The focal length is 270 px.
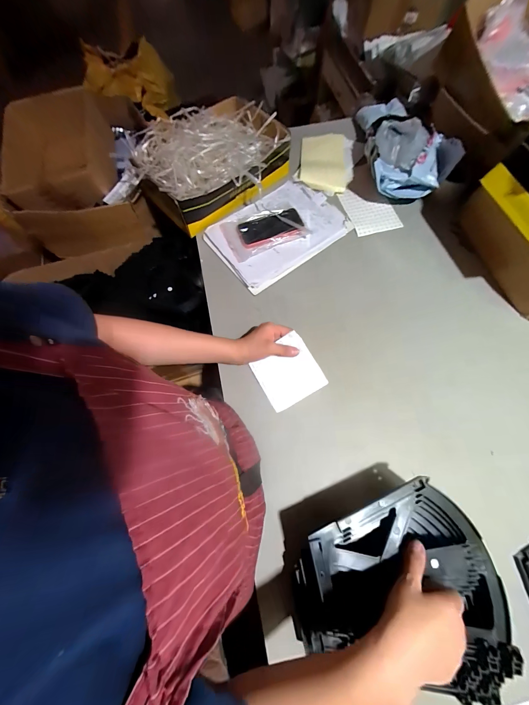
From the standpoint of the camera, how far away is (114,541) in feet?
0.522

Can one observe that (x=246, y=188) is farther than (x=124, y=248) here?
No

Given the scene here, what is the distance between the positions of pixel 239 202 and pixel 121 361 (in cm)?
61.6

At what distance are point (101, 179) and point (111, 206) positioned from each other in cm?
40.9

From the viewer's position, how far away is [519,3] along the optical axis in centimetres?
60.6

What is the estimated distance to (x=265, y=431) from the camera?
505 millimetres

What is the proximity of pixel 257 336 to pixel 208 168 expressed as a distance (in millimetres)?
432

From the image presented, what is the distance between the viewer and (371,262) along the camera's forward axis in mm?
665

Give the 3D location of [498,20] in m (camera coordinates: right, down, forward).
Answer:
(0.544, -0.772, 0.616)

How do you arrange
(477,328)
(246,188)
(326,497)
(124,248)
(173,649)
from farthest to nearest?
1. (124,248)
2. (246,188)
3. (477,328)
4. (326,497)
5. (173,649)

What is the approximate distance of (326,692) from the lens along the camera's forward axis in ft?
0.839

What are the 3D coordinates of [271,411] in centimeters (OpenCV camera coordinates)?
(1.3, 11.6, 51.8)

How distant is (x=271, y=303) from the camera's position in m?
0.612

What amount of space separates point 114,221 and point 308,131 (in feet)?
2.140

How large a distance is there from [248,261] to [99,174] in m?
0.790

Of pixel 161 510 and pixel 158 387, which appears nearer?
pixel 161 510

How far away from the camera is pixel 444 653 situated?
0.930 feet

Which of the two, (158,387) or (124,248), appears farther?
(124,248)

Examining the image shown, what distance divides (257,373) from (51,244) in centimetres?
76.0

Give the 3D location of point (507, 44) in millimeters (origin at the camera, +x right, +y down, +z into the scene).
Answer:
(585, -741, 637)

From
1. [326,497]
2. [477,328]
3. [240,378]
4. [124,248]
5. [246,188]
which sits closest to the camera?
[326,497]

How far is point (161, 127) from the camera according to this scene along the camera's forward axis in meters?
0.675

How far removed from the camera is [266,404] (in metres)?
0.524
